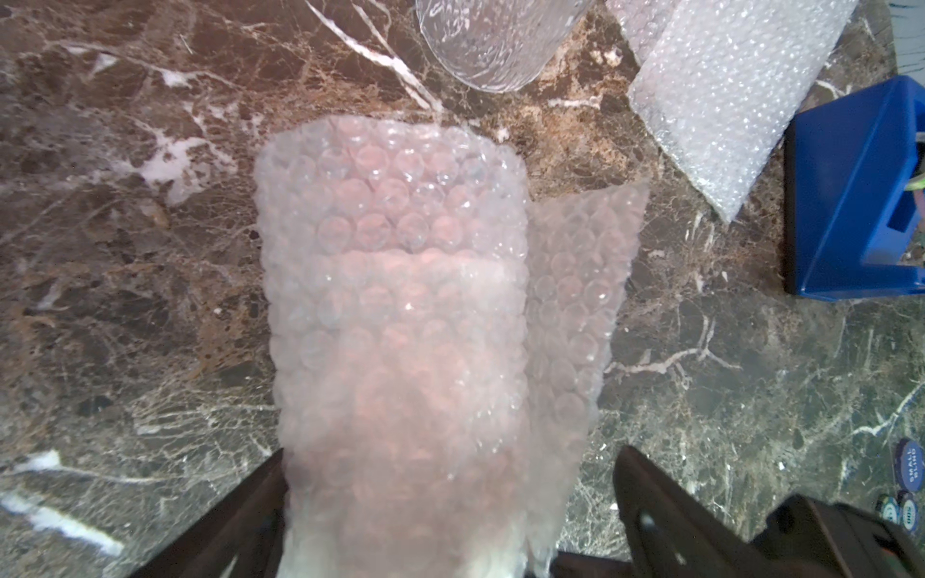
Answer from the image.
Question: For the bubble wrap sheet located at column 727, row 75, what's the left/right correction for the gripper, in centimetres? Return JSON. Positive means left.
Answer: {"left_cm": -21.0}

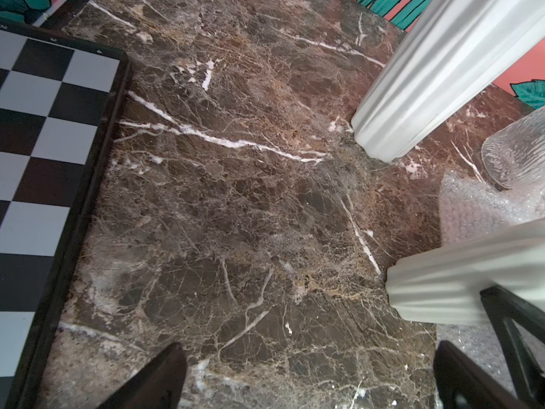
Question: For the checkerboard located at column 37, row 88, what's the left/right correction for the gripper, in centimetres? Return JSON. Count left as positive.
Answer: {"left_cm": 20.7}

